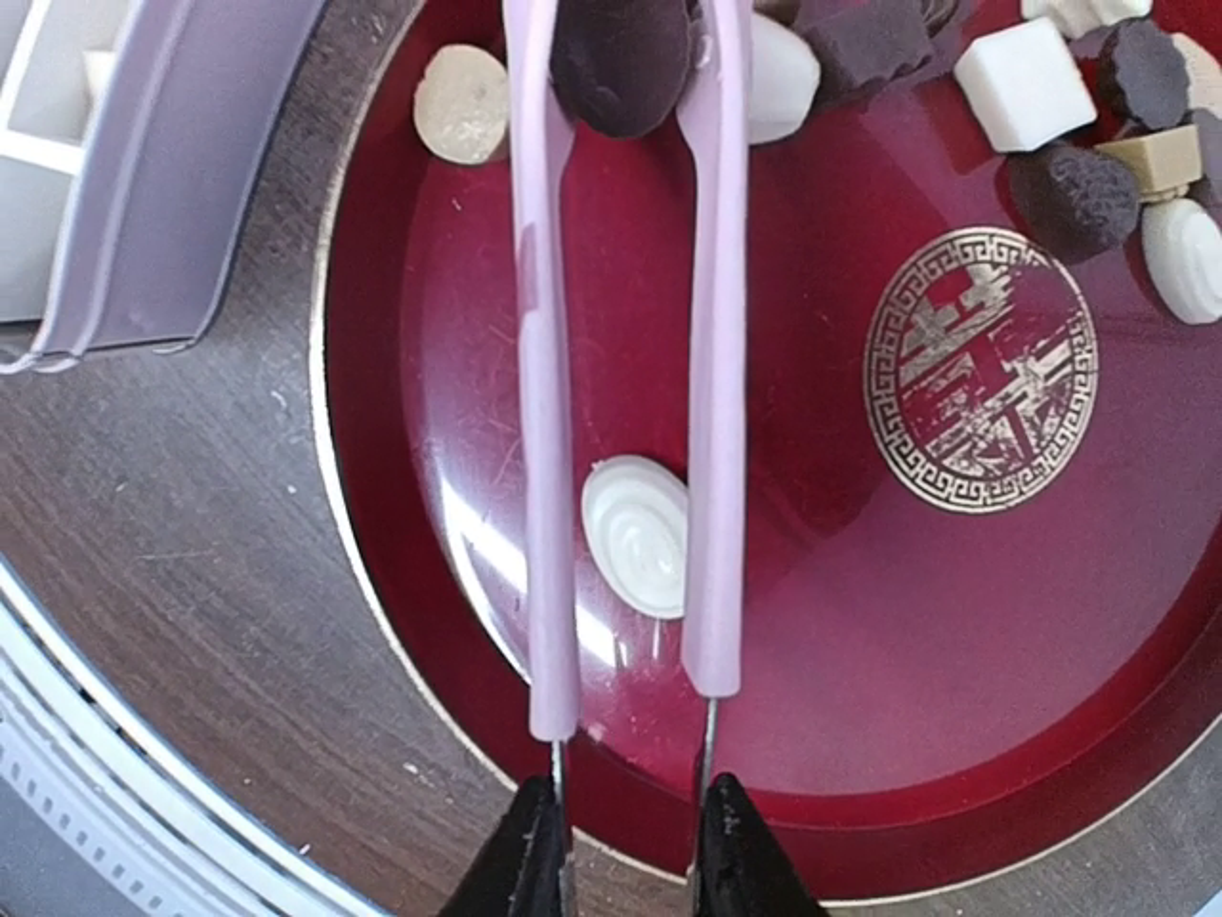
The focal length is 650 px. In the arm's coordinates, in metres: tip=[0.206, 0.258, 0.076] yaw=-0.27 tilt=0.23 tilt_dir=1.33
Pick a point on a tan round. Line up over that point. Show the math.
Tan round: pixel (461, 113)
Where the gripper would land: (631, 631)
Offset right in the image ≈ -0.031 m
Offset up in the image ≈ 0.117 m
Image right, in the arm's axes = (cos(yaw), sin(yaw)) = (cos(-0.27), sin(-0.27)) = (0.964, -0.267)
Image up, in the arm's axes = (-sin(yaw), cos(yaw)) = (0.267, 0.964)
Move = offset right × image right + offset up × image up = -0.031 × (0.964, -0.267) + 0.117 × (0.267, 0.964) = (0.001, 0.121) m
New position = tip + move = (0.206, 0.258) + (0.001, 0.121) = (0.207, 0.379) m
Distance to move = √(0.001² + 0.121²) = 0.121 m
Already lined up (within 0.02 m)? 0.121 ≥ 0.02, so no
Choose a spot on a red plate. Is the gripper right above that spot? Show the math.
Red plate: pixel (986, 549)
Where the gripper would land: (631, 631)
Offset right in the image ≈ 0.094 m
Offset up in the image ≈ 0.018 m
Image right, in the arm's axes = (cos(yaw), sin(yaw)) = (cos(-0.27), sin(-0.27)) = (0.964, -0.267)
Image up, in the arm's axes = (-sin(yaw), cos(yaw)) = (0.267, 0.964)
Move = offset right × image right + offset up × image up = 0.094 × (0.964, -0.267) + 0.018 × (0.267, 0.964) = (0.095, -0.008) m
New position = tip + move = (0.206, 0.258) + (0.095, -0.008) = (0.301, 0.250) m
Distance to move = √(0.095² + (-0.008)²) = 0.095 m
Lined up (within 0.02 m)? 0.095 ≥ 0.02, so no
